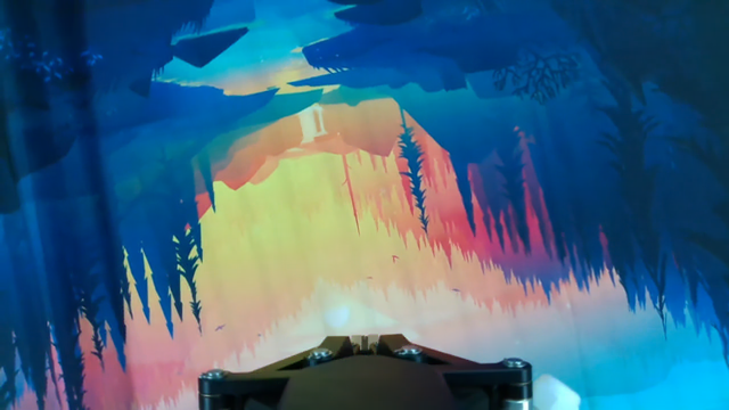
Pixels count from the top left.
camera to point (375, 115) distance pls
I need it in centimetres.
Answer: Its depth is about 45.8 cm.
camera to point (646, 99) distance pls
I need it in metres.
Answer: 0.462 m or so.
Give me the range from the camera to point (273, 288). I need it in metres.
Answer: Close to 0.450 m.
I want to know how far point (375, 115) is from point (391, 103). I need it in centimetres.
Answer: Roughly 1.8 cm in a straight line.
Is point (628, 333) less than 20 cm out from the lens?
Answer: No.
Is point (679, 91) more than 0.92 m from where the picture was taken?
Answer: No.
